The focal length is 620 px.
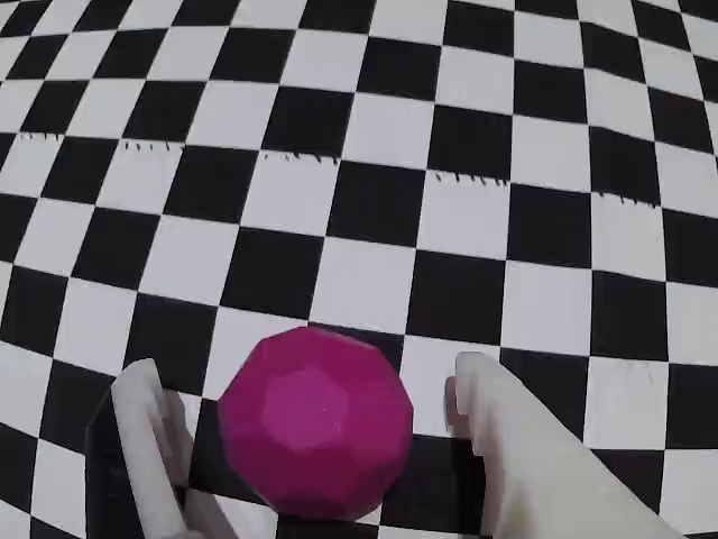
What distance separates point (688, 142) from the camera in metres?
0.15

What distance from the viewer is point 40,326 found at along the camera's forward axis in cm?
12.2

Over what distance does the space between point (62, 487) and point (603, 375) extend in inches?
4.87

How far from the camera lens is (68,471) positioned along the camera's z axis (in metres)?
0.11

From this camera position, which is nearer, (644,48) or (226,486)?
(226,486)

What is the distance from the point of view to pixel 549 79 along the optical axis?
154mm

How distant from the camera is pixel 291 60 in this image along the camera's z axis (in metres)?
0.15

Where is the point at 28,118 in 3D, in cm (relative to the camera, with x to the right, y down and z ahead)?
(-11.1, -4.3, 14.4)

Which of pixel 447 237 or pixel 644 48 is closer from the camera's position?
pixel 447 237

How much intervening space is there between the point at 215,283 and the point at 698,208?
4.68 inches

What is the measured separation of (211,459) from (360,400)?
1.74 inches

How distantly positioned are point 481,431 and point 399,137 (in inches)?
2.97

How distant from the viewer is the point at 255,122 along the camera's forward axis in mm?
145

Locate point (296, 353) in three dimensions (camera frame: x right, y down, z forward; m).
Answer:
(-0.017, 0.014, 0.095)

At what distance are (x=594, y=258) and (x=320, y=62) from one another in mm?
85

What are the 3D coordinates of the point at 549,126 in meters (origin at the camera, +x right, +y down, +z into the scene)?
(0.037, -0.035, 0.148)

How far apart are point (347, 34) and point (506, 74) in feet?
0.14

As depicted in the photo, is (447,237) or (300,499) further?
(447,237)

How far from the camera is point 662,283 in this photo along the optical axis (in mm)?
133

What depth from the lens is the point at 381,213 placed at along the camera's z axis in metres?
0.14

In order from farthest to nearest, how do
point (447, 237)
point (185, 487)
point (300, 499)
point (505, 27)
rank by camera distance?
point (505, 27)
point (447, 237)
point (185, 487)
point (300, 499)

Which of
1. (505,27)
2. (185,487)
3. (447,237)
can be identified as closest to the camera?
(185,487)

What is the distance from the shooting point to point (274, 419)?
8.9 cm
